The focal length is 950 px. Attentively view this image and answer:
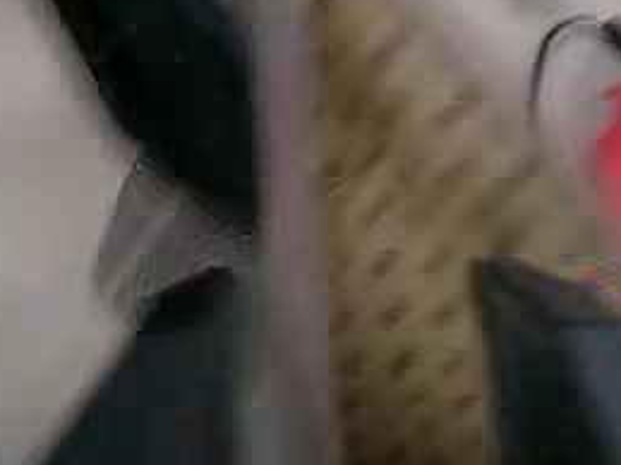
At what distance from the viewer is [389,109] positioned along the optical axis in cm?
12.8

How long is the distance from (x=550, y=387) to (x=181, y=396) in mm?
29

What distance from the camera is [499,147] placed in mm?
127

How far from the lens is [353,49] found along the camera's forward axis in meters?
0.129

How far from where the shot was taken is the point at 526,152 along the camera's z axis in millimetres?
127

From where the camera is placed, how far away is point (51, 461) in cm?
7.0

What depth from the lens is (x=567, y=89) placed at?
1.786 feet

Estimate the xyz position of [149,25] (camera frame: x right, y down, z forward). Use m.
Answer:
(-0.026, -0.034, 0.154)

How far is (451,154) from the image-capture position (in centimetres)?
12.7

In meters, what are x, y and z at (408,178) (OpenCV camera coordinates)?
(0.013, -0.007, 0.128)

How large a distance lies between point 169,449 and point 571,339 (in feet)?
0.106

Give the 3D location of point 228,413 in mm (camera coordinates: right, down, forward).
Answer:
(-6, 14, 76)

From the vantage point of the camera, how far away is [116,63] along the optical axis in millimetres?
155

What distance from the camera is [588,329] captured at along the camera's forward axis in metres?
0.078
